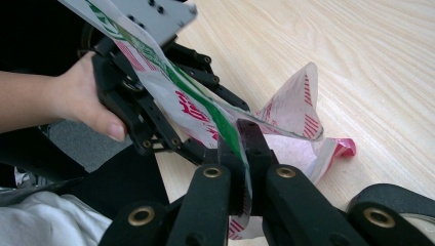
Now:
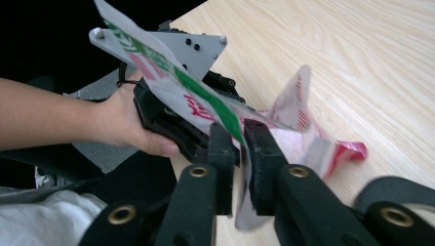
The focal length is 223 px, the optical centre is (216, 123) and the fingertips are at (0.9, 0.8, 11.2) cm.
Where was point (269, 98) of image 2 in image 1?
[259, 98]
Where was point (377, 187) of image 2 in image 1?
[371, 193]
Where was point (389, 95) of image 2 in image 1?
[379, 97]
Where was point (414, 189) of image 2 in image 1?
[409, 197]
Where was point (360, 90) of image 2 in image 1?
[351, 92]
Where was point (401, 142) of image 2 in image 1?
[391, 146]
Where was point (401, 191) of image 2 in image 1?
[395, 199]
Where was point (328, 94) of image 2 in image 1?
[320, 95]
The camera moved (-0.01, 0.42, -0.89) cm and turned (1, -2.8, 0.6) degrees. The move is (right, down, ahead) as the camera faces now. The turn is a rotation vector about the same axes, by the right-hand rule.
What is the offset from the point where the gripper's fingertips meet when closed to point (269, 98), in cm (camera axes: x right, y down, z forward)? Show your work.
In image 1: (259, 98)
Lens distortion: small
Without the rotation = (259, 98) rotated by (-1, 2.8, -0.6) degrees = (270, 101)
Disparity in y = 101 - 98 = 3 px, too small to triangulate
Estimated depth ≈ 27.0 cm
Right of the camera = (x - centre x) · depth / focal length = (269 - 216) · 27.0 / 223 = 6.4 cm
Down from the camera = (y - centre y) · depth / focal length = (98 - 123) · 27.0 / 223 = -3.0 cm
Offset = (right, down, depth) - fingertips = (6.4, -3.0, 27.0) - (0.9, 0.8, 11.2) = (5.5, -3.8, 15.8) cm
If I closed now, would that point be between the fingertips? no
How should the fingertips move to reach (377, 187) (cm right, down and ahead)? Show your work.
In image 1: (371, 193)
Lens distortion: small
Without the rotation = (371, 193) rotated by (-1, 2.8, -0.6) degrees = (389, 198)
Disparity in x = 389 - 377 = 12 px
Pixels from centre = 389 - 216 = 173 px
Depth = (focal length · move right - pixels from centre · move ahead) / disparity = (223 · (-0.01) - 173 · (-0.89)) / 12 = (-2.23 - (-153.97)) / 12 = 151.74 / 12 = 12.6 cm
Right of the camera = (x - centre x) · depth / focal length = (377 - 216) · 12.6 / 223 = 9.1 cm
Down from the camera = (y - centre y) · depth / focal length = (187 - 123) · 12.6 / 223 = 3.6 cm
Offset = (right, down, depth) - fingertips = (9.1, 3.6, 12.6) - (0.9, 0.8, 11.2) = (8.2, 2.8, 1.4) cm
If I closed now, would that point be between the fingertips? no
